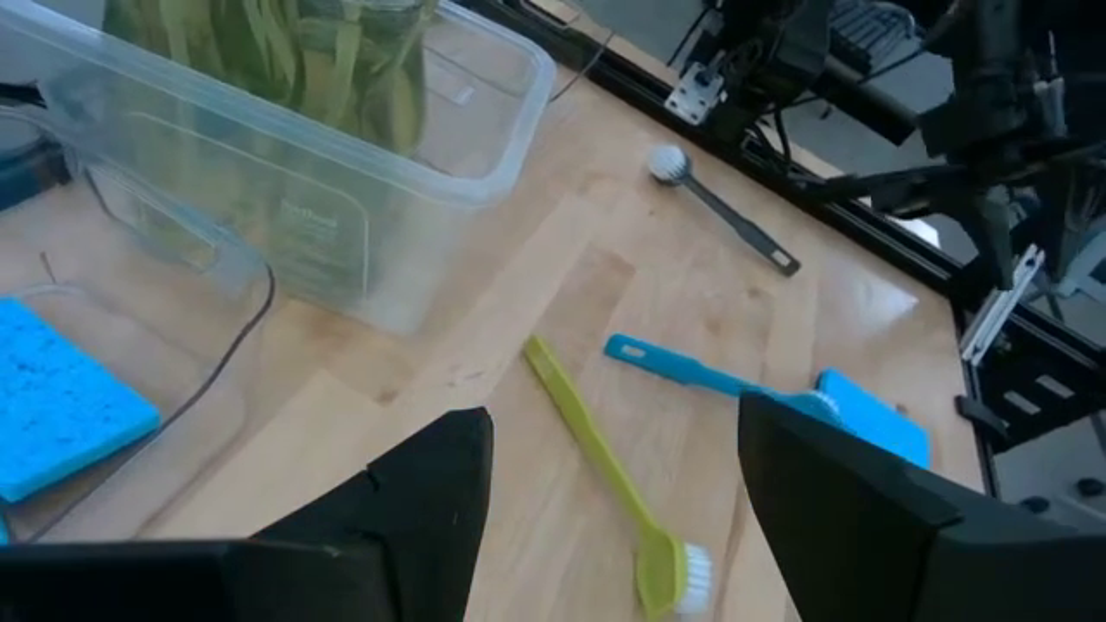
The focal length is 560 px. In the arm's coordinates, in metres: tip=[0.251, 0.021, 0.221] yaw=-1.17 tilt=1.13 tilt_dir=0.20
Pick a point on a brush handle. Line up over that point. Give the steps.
Brush handle: pixel (543, 361)
Going straight down, the gripper lands: below the image
Offset right in the image ≈ 0.066 m
Offset up in the image ≈ 0.182 m
Image right, in the arm's axes = (cos(yaw), sin(yaw)) = (cos(-1.17), sin(-1.17)) = (0.390, -0.921)
Image up, in the arm's axes = (-sin(yaw), cos(yaw)) = (0.921, 0.390)
Move = offset right × image right + offset up × image up = 0.066 × (0.390, -0.921) + 0.182 × (0.921, 0.390) = (0.193, 0.010) m
New position = tip + move = (0.251, 0.021) + (0.193, 0.010) = (0.444, 0.031) m
Distance to move = √(0.193² + 0.010²) = 0.193 m
Lined up to begin with (within 0.02 m)? 0.193 ≥ 0.02, so no
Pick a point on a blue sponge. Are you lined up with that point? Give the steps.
Blue sponge: pixel (75, 415)
Going straight down, the gripper lands: below the image
Offset right in the image ≈ -0.166 m
Offset up in the image ≈ 0.078 m
Image right, in the arm's axes = (cos(yaw), sin(yaw)) = (cos(-1.17), sin(-1.17)) = (0.390, -0.921)
Image up, in the arm's axes = (-sin(yaw), cos(yaw)) = (0.921, 0.390)
Move = offset right × image right + offset up × image up = -0.166 × (0.390, -0.921) + 0.078 × (0.921, 0.390) = (0.007, 0.183) m
New position = tip + move = (0.251, 0.021) + (0.007, 0.183) = (0.258, 0.204) m
Distance to move = √(0.007² + 0.183²) = 0.183 m
Lined up (within 0.02 m)? 0.183 ≥ 0.02, so no
